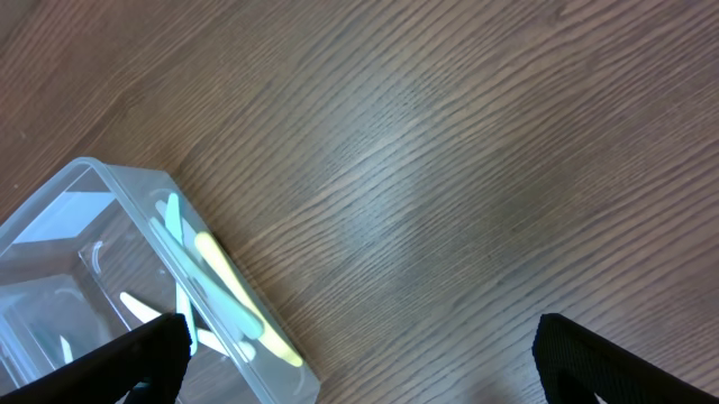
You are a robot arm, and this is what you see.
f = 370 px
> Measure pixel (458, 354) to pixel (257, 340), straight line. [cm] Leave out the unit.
20.3
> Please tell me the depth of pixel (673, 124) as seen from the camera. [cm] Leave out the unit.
30.2
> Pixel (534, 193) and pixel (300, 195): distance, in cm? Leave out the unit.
22.2
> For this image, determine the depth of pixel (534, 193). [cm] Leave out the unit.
32.8
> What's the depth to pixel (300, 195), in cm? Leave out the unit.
37.3
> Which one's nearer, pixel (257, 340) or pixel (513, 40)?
pixel (513, 40)
